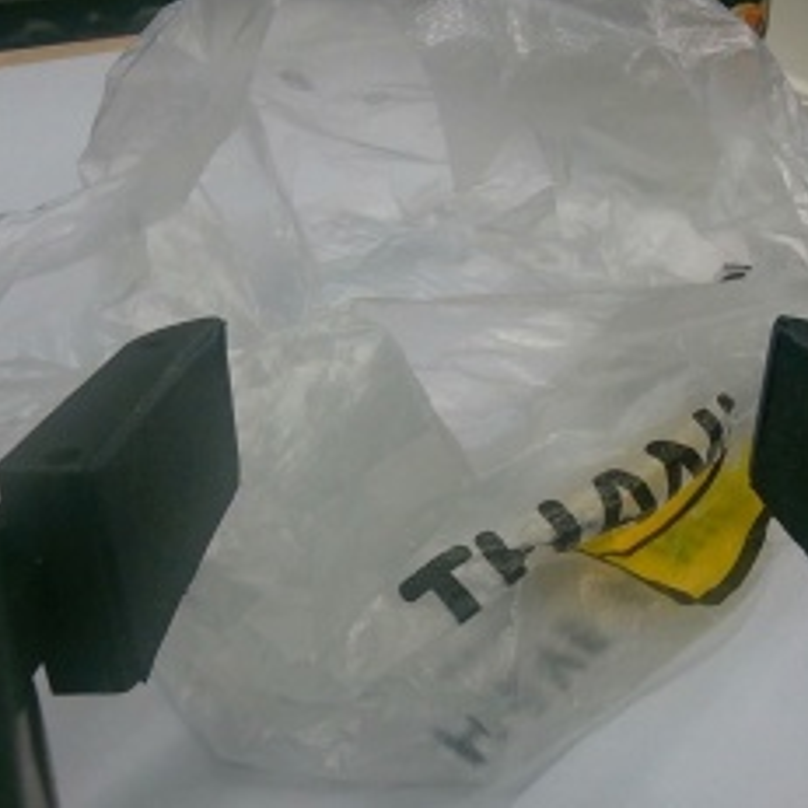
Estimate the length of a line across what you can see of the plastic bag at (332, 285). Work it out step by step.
Real size: about 20.4 cm
Edges: (159, 19), (607, 708)
Size in pixels = sqrt((607 - 159)^2 + (708 - 19)^2) = 822 px
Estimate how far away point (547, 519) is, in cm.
18.5
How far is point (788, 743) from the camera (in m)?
0.206
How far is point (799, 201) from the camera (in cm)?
23.2
